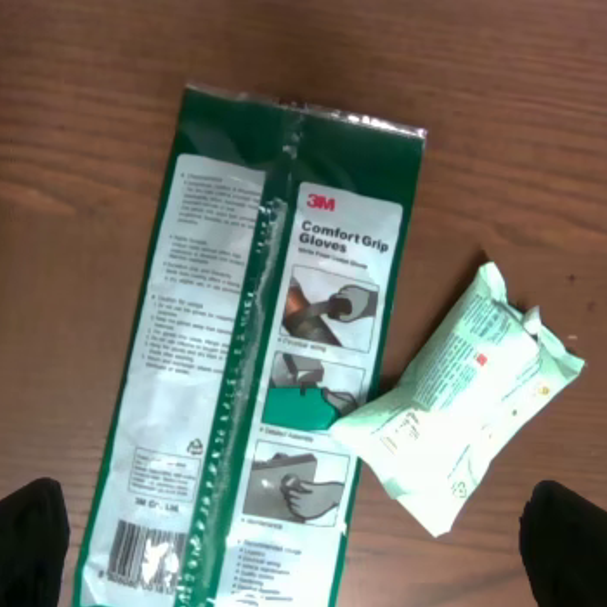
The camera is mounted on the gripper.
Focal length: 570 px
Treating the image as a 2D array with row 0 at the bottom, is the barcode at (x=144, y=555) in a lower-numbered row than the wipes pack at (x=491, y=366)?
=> Yes.
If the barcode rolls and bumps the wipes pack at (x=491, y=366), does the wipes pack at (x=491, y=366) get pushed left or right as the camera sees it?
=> Right.
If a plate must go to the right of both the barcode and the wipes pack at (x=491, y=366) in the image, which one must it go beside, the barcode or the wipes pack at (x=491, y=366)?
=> The wipes pack.
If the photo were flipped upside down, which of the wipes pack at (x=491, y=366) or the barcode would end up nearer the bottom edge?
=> The wipes pack.
